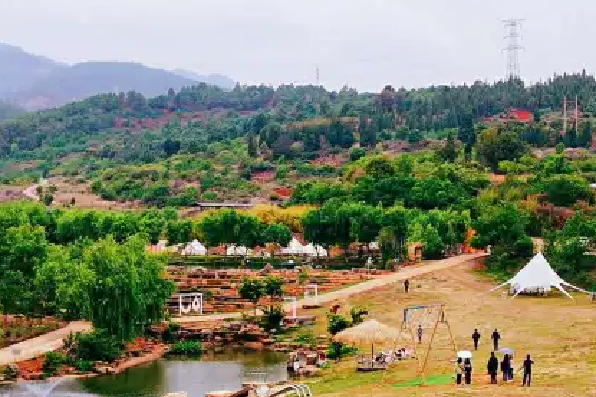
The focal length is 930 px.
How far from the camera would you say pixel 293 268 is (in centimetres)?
6692

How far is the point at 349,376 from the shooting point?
1288 inches

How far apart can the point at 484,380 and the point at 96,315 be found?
1901 cm

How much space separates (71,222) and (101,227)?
9.22 ft

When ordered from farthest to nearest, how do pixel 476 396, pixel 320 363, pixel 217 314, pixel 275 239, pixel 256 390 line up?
pixel 275 239 > pixel 217 314 > pixel 320 363 > pixel 256 390 > pixel 476 396

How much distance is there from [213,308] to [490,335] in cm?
1992

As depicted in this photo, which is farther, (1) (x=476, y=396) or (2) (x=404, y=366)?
(2) (x=404, y=366)

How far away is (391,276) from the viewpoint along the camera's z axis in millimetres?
59942

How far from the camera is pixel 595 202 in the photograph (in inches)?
2905

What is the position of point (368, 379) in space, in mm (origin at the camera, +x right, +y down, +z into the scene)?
(2334, 6041, 31469)

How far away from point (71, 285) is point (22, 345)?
338cm

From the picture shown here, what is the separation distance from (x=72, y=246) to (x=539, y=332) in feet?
86.8

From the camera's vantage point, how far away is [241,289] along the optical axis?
51255 millimetres

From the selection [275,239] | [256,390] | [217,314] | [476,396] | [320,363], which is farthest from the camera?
[275,239]

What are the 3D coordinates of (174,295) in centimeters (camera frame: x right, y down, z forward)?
(-731, 573, 5454)

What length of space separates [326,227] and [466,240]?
1115 cm

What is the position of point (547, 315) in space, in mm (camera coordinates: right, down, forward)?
(10820, 5089, 41421)

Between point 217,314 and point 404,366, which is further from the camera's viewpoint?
point 217,314

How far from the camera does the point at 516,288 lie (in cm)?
4820

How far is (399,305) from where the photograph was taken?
49404 millimetres

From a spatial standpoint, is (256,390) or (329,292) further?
(329,292)

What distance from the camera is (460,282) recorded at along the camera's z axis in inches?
2192

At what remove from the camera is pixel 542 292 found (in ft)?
157
